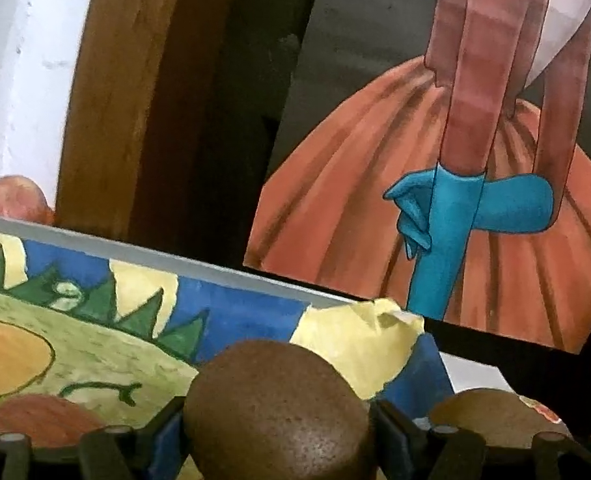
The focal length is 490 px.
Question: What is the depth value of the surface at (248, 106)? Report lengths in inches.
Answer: about 23.8 in

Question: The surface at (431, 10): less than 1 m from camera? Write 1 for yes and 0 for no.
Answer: 1

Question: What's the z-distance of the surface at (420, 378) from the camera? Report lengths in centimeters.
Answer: about 29.8 cm

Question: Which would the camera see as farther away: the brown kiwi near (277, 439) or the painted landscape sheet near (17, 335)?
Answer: the painted landscape sheet

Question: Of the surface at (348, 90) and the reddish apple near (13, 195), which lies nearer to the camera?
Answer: the reddish apple near (13, 195)

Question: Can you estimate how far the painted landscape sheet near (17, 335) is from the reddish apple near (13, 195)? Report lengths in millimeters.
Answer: about 142 mm

